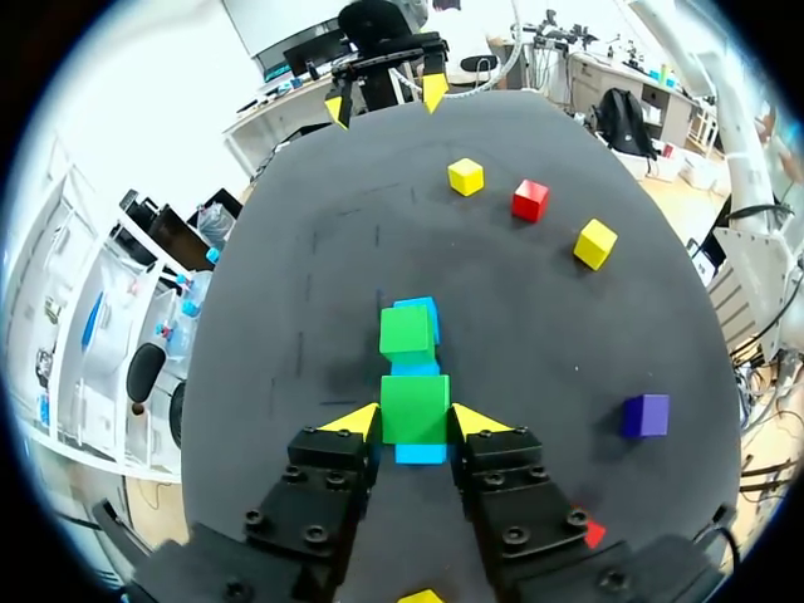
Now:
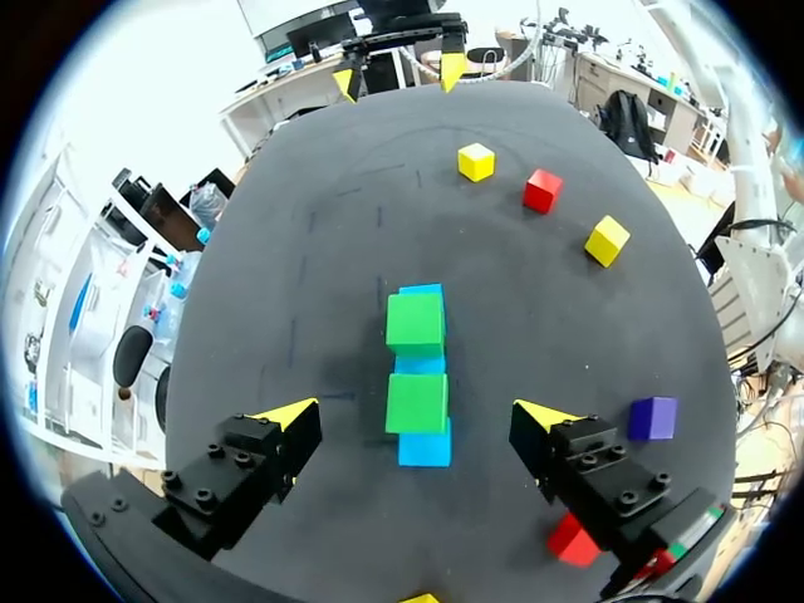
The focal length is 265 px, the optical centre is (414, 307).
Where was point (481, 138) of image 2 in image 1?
[471, 153]
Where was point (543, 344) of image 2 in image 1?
[532, 348]
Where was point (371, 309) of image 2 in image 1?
[371, 321]
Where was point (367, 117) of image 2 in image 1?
[362, 137]
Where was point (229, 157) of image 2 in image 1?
[234, 178]
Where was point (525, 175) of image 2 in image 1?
[513, 186]
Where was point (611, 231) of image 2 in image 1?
[598, 235]
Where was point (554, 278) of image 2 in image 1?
[542, 284]
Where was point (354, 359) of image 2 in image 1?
[357, 369]
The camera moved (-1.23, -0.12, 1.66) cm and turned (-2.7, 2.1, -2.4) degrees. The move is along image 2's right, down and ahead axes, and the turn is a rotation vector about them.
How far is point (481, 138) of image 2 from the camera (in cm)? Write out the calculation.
Match in image 1: (471, 153)
Lens distortion: too large to triangulate
Depth by eye: about 31.1 cm
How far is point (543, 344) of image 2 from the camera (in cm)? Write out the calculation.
Match in image 1: (532, 348)
Lens distortion: too large to triangulate
Depth by eye: about 18.3 cm
